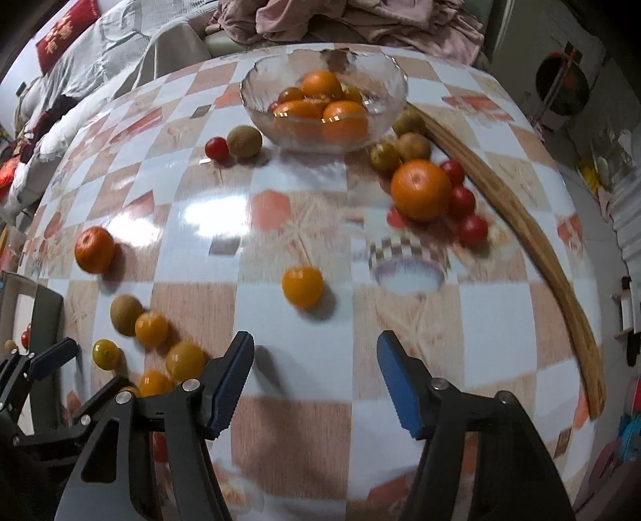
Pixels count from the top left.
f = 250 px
### What's the distance to the point at (437, 305) from the camera position? [cm] Number only.
12.6

### farther from camera: the point at (279, 455) than the point at (514, 172)? Yes or no?
no

### Give a pixel on the lone yellow tomato, and its distance along the optical axis in cm.
(303, 287), 11.8 centimetres

